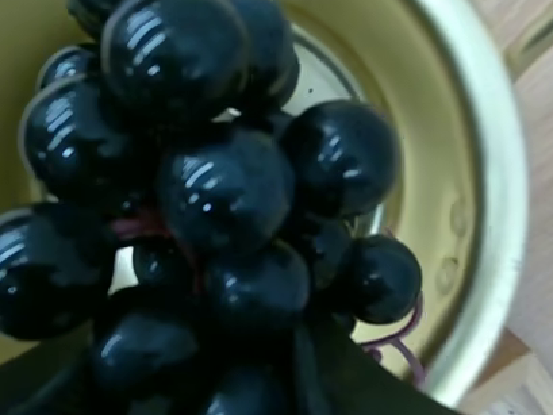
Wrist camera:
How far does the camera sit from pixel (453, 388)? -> 12.2 centimeters
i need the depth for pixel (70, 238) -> 8.2 centimeters
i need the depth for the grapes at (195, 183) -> 7.8 centimeters
